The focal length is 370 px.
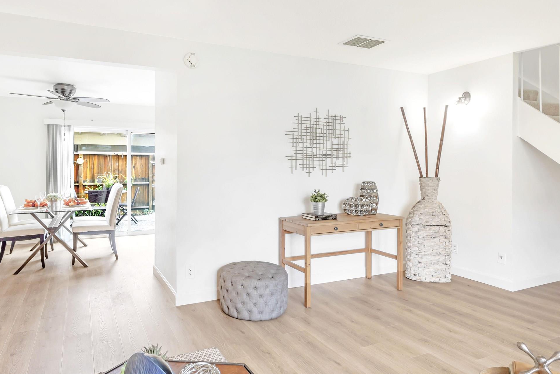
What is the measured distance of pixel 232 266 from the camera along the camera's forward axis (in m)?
3.43

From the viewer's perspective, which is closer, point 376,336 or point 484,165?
point 376,336

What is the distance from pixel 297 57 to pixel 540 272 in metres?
3.50

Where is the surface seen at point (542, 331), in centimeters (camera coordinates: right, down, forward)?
(196, 109, 320)

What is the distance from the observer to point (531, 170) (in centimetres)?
434

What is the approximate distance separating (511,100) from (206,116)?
3.11m

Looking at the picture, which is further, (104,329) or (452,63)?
(452,63)

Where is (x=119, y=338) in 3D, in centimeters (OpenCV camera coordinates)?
(-120, 112, 268)

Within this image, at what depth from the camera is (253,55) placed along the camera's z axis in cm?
368

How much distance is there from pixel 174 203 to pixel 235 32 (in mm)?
1632

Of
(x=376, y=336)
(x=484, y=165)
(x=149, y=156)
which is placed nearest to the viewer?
(x=376, y=336)

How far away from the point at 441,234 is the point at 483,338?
1.51 meters

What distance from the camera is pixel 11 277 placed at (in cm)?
393

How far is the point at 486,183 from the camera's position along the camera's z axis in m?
4.39

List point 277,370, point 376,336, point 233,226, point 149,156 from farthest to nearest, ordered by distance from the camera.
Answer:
point 149,156 > point 233,226 > point 376,336 > point 277,370

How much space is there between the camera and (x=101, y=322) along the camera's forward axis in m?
2.93

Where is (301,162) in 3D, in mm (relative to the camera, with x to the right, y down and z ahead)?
(199, -269, 4042)

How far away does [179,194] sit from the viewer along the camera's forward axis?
3.35 metres

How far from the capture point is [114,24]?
9.28 feet

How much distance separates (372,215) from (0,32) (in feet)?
12.3

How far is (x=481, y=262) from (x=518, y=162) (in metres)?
1.14

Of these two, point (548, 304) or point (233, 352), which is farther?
point (548, 304)

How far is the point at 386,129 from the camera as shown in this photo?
15.3 feet
